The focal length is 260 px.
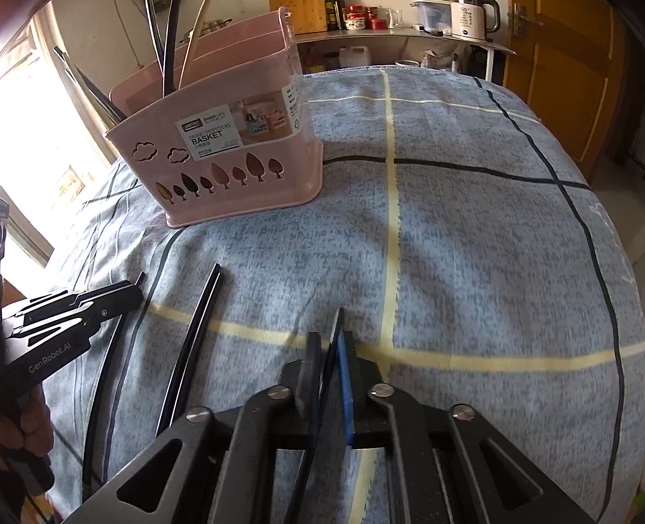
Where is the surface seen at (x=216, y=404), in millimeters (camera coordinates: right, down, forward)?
(-57, 74, 115)

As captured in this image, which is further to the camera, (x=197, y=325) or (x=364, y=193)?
(x=364, y=193)

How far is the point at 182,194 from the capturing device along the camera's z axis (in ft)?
0.60

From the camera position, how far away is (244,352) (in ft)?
0.42

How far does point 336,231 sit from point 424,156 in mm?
108

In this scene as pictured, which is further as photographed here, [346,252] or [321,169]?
[321,169]

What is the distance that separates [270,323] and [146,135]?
15.1 centimetres

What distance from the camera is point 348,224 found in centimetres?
16.3

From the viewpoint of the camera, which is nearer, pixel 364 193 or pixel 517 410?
pixel 517 410

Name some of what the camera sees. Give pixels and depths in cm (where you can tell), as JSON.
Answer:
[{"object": "wooden door", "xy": [561, 76]}, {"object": "pink chopstick basket", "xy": [227, 160], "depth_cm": 16.1}, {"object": "kettle", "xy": [473, 14]}, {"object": "blue-grey checked cloth", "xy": [476, 244], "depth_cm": 13.8}]

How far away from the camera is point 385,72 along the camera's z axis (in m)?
0.34

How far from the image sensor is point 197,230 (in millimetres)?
191

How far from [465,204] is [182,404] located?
21.9cm

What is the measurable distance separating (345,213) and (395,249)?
4.3 centimetres

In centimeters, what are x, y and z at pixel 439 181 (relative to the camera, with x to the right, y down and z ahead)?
(8.7, -6.2, 17.6)

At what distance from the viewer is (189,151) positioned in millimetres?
150

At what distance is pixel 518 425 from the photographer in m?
0.08

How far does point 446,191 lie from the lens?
0.550 ft
